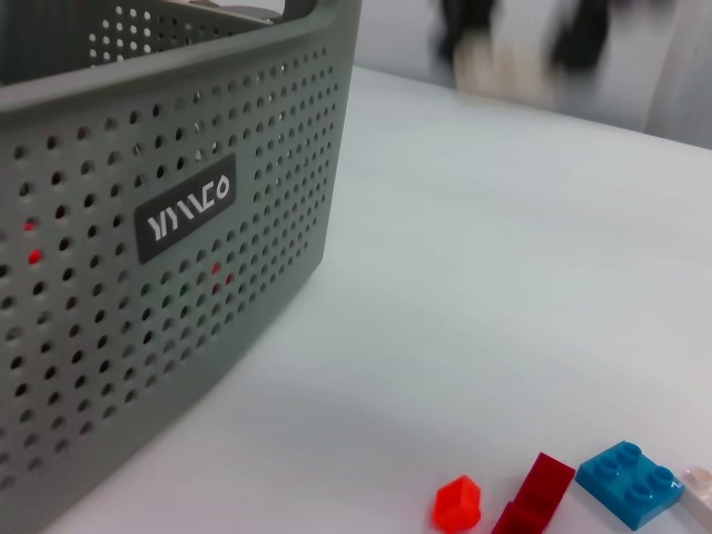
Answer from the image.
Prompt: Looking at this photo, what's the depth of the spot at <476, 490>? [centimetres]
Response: 26.9 cm

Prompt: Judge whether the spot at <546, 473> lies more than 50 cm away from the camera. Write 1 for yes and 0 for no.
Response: 0

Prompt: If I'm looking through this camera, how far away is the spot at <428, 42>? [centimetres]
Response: 81.6 cm

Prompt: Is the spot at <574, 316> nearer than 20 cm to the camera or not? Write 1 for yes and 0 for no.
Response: 0

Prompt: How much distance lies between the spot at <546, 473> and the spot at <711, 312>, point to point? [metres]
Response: 0.214 m

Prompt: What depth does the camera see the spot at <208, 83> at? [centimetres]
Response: 22.7 cm

